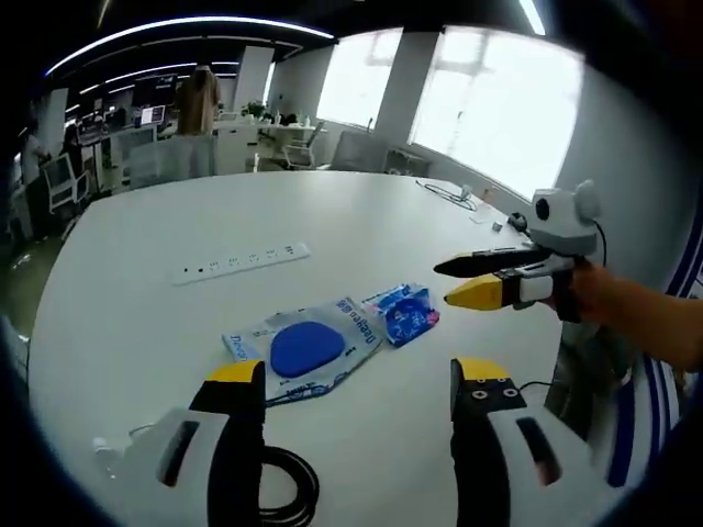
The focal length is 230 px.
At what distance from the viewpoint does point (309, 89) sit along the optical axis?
12.528 ft

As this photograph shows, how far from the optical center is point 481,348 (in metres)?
0.382

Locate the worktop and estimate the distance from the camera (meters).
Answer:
[363, 215], 0.735 meters

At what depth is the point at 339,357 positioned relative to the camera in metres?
0.306

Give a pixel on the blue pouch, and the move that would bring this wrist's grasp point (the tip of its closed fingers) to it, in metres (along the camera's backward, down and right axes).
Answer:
(408, 315), offset (-0.274, 0.046, 0.092)

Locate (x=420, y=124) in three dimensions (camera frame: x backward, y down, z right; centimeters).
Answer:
(-237.0, -164.9, 75.1)

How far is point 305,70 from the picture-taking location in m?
3.760

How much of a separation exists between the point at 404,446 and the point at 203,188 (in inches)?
34.97

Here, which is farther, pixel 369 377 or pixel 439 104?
pixel 439 104

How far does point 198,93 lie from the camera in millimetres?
1429

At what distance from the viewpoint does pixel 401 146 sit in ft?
8.587

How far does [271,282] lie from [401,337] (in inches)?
9.70

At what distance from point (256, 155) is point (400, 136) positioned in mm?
2950

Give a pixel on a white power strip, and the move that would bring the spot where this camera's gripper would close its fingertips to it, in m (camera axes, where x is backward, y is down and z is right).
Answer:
[242, 264], offset (-0.293, -0.046, -0.225)

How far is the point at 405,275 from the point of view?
52.4 centimetres

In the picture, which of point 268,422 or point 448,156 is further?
point 448,156

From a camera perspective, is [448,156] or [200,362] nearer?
[200,362]

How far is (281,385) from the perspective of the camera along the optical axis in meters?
0.245

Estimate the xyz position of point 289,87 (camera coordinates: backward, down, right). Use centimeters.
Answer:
(-435.4, -431.2, -168.9)

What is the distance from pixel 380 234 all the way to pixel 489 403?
603 millimetres
